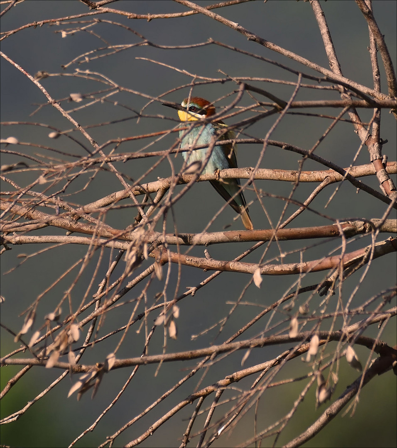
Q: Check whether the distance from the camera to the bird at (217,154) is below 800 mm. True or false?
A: False.
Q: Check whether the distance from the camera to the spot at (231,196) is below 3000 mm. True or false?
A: True.
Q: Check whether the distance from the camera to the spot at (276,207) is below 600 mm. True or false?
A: False.
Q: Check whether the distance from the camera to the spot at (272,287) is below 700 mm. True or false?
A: False.
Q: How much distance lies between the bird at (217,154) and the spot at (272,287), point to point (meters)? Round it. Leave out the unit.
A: 0.44
